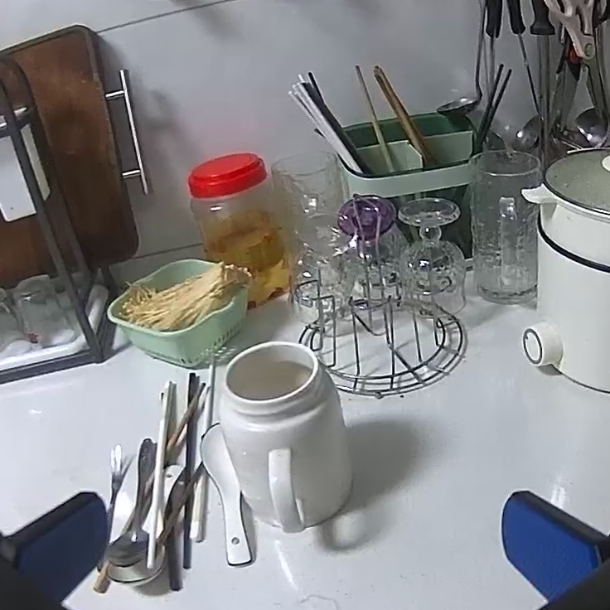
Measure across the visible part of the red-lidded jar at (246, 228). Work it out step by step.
Real span ≈ 9.5 cm
Edges: (202, 240), (280, 219)
Span in the image = √((280 − 202)² + (240 − 219)²) = 81 px
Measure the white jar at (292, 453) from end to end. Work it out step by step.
Real span ≈ 13.9 cm
Edges: (257, 346), (316, 523)
Span in the image = √((316 − 257)² + (523 − 346)²) = 187 px
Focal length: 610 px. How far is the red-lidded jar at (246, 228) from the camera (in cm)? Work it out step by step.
Depth = focal length × real span ÷ span in the image = 610 × 9.5 ÷ 81 = 71.5 cm
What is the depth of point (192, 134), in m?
0.72
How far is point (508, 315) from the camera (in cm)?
63.7
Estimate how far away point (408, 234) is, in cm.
59.6
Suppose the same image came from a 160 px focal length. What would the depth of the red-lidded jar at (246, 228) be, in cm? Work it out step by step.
Depth = focal length × real span ÷ span in the image = 160 × 9.5 ÷ 81 = 18.8 cm
